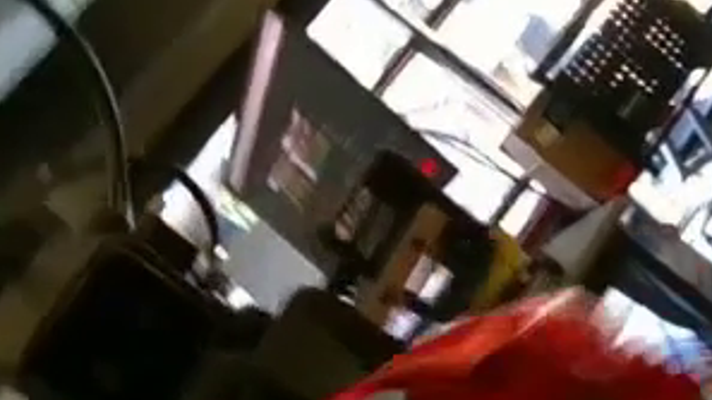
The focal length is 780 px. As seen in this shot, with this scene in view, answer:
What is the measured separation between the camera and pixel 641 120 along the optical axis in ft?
7.611

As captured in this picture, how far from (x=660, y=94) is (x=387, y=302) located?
7.578ft

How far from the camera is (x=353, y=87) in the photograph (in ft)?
3.388

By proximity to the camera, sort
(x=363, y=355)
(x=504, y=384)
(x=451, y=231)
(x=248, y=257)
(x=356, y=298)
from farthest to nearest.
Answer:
(x=248, y=257) > (x=451, y=231) > (x=356, y=298) > (x=363, y=355) > (x=504, y=384)

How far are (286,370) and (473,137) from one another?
3.521 metres

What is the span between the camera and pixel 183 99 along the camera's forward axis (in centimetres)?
358.0

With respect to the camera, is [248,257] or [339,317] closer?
[339,317]

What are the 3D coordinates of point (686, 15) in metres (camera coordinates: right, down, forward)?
(1.028, -0.578, 2.355)

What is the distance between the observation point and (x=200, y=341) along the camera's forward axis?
249mm

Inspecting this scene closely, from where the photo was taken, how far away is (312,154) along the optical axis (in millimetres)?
1214

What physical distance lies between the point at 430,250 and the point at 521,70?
3621mm

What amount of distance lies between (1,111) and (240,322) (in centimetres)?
354.4

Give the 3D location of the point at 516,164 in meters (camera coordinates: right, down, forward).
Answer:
(0.524, -0.117, 2.499)

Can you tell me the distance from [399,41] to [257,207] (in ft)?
8.085

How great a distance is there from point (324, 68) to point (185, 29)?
106.98 inches

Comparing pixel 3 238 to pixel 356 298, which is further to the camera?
pixel 3 238

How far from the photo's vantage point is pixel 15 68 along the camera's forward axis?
3222 mm

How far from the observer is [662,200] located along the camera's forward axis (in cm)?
332.3

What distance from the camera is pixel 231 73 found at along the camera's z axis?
3.650m

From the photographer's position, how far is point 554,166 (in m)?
2.363

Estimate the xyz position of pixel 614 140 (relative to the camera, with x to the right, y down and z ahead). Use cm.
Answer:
(79.4, -18.7, 232.4)

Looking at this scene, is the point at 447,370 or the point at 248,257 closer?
the point at 447,370

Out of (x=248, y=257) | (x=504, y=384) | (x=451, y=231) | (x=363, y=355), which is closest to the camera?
(x=504, y=384)
